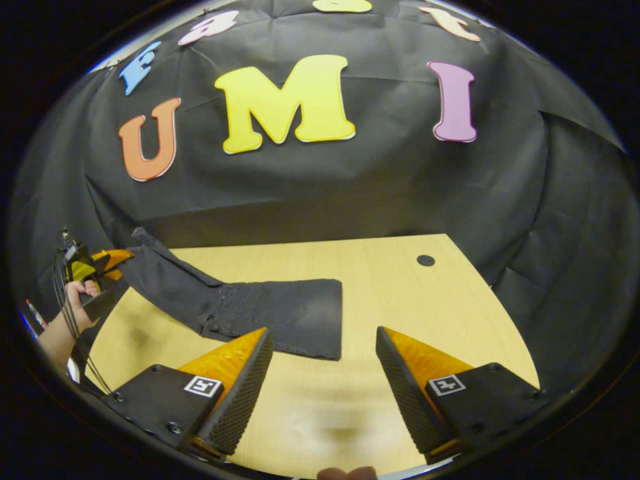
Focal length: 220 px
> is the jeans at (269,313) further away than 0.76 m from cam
no
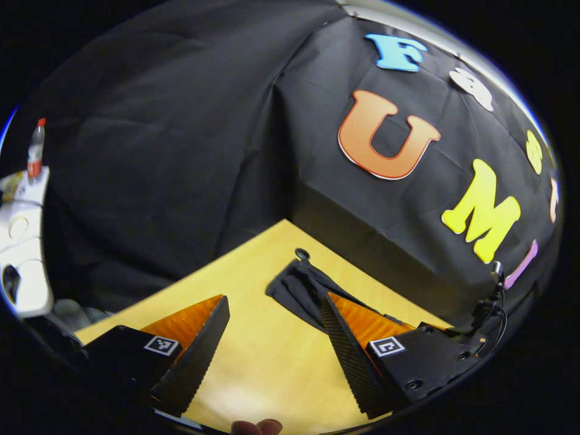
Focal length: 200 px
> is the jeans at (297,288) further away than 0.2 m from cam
yes
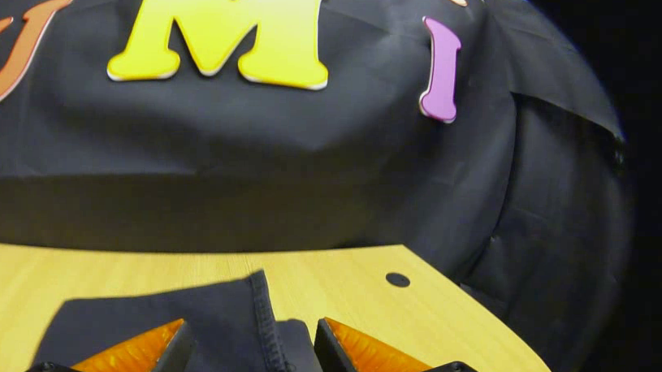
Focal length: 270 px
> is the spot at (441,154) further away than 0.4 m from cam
yes
